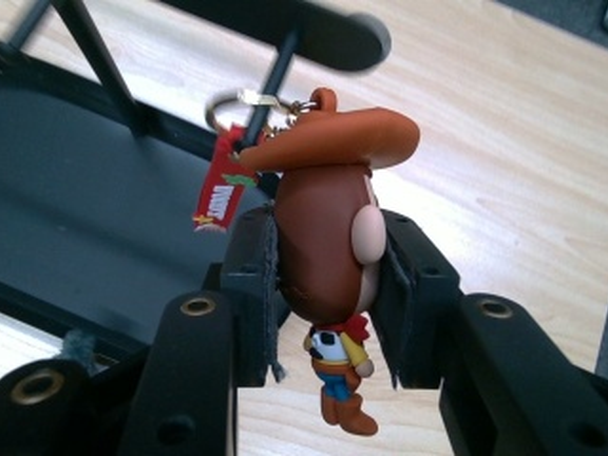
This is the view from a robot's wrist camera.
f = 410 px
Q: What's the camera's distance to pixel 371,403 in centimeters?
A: 28 centimetres
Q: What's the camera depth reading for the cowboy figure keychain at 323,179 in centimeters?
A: 9 centimetres
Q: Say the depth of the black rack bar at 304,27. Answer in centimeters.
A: 12 centimetres
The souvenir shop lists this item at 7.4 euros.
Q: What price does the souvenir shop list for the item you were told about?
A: 7.4 euros
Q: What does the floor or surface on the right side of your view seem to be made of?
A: It seems to be made of light wood or a wood-look laminate.
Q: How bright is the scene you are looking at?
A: Fairly bright and well lit
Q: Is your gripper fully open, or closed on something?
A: Closed on something
